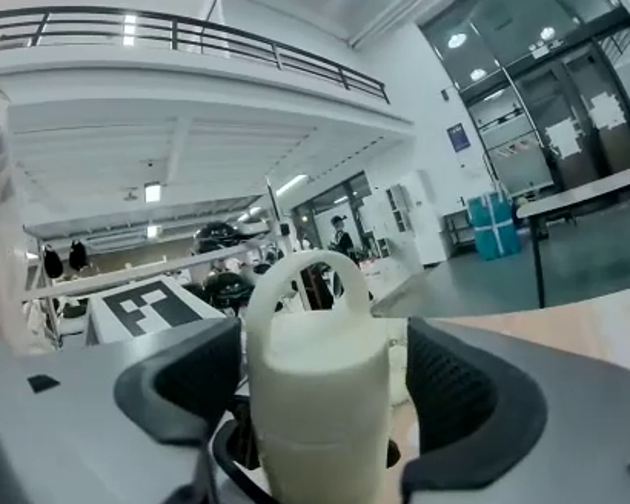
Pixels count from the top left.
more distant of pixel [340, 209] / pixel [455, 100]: pixel [340, 209]
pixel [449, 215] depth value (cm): 371
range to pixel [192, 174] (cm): 319
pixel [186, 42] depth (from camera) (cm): 158
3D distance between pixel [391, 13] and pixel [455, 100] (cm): 215
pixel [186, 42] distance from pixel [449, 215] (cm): 454
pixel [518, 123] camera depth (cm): 252
